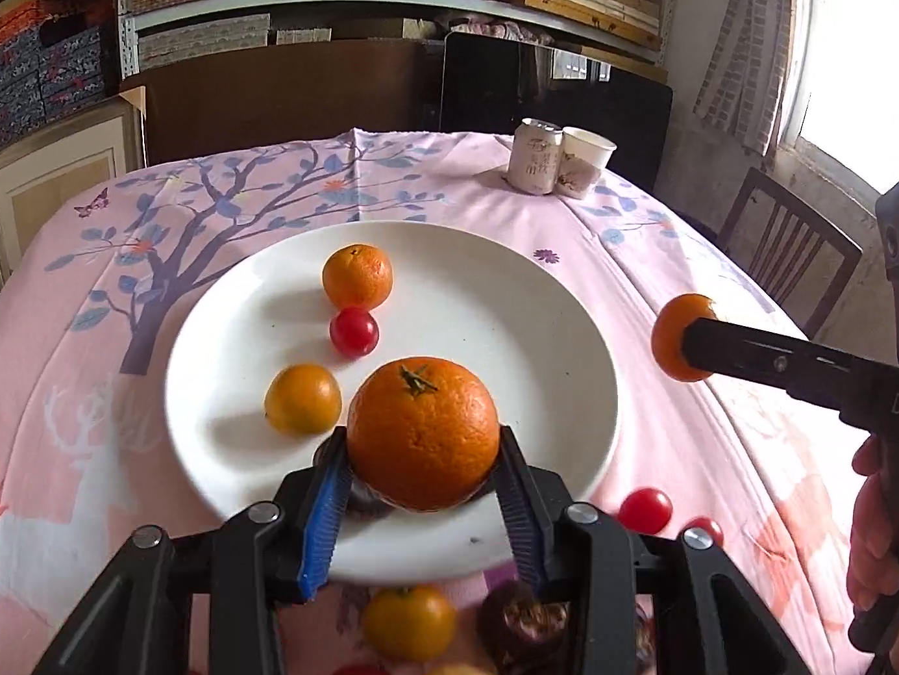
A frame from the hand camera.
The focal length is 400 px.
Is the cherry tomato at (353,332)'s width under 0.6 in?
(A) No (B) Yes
(A) No

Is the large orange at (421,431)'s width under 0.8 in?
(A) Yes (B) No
(B) No

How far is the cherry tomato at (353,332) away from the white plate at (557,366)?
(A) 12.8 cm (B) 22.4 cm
(A) 12.8 cm

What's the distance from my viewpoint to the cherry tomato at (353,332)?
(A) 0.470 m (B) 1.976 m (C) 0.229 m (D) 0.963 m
(C) 0.229 m

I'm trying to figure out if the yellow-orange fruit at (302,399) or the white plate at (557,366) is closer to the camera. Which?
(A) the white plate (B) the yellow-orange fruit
(B) the yellow-orange fruit

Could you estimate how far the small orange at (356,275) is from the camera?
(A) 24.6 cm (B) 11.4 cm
(A) 24.6 cm

